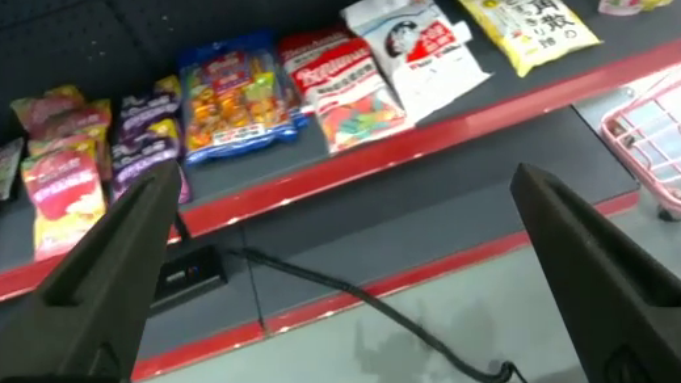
Estimate the camera's range to the point at (63, 122). In centimetres, please. Roughly is fine. Spell it out.
=> Seventy-two centimetres.
How long would a straight line from the point at (639, 311) to the point at (543, 37) be? In centimetres, please. Roughly is fine. Spell it out.
=> Sixty-eight centimetres.
distance from the point at (173, 80) to the point at (63, 122)? In centimetres, please. Roughly is fine. Spell it out.
=> Twenty centimetres.
distance from the point at (651, 369) to the point at (587, 354)? In centimetres, please. Roughly is fine. Spell it out.
=> Two centimetres.
Let me know the depth of the point at (651, 369). In centimetres, please. Roughly is fine. Spell it out.
=> Eight centimetres.
